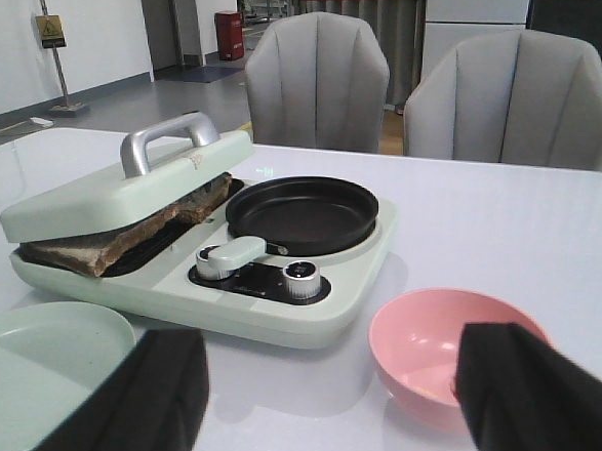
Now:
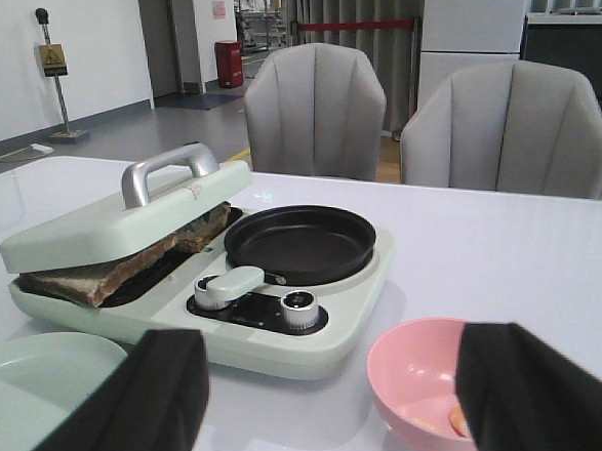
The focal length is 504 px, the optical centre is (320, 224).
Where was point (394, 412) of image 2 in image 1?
[396, 380]
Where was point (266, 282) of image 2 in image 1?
[267, 252]
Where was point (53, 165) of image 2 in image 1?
[53, 137]
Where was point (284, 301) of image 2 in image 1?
[286, 271]
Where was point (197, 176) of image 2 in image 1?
[197, 146]
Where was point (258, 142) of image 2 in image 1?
[260, 115]
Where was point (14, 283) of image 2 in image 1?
[15, 253]
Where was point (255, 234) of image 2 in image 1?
[257, 205]
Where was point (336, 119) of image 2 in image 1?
[339, 91]
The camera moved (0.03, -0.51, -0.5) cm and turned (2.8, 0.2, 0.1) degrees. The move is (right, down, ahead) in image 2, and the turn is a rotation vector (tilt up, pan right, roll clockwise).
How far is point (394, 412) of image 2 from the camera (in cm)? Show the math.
In image 1: (396, 380)
Lens distortion: small
Without the rotation = (396, 380) rotated by (-2.8, -0.2, -0.1) degrees = (396, 407)
Shift in y = 407 - 412 = -5 px, too small to triangulate
Depth ≈ 34.1 cm
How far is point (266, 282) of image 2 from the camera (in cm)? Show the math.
In image 1: (267, 252)
Lens distortion: small
Without the rotation = (267, 252) rotated by (-2.8, -0.2, -0.1) degrees = (265, 277)
Shift in y = 277 - 282 = -5 px, too small to triangulate
Depth ≈ 48.9 cm
